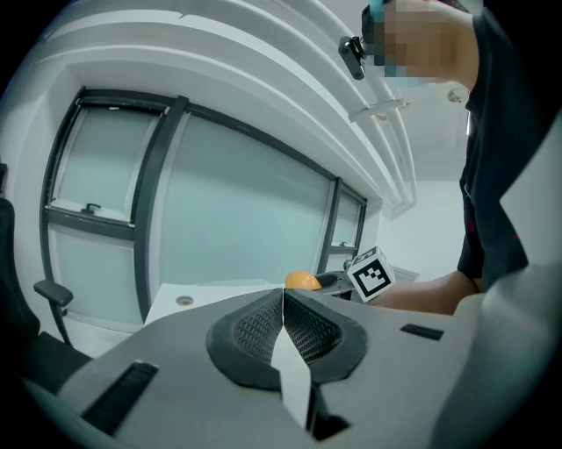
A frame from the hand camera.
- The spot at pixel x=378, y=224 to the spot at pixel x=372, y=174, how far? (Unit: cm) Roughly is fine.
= 85
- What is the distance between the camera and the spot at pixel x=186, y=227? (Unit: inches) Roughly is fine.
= 31
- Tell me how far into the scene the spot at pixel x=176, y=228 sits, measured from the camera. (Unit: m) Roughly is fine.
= 0.75
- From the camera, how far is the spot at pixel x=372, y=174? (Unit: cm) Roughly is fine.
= 156
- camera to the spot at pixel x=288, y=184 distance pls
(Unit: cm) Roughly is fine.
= 123
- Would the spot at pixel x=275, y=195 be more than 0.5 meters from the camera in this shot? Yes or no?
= yes
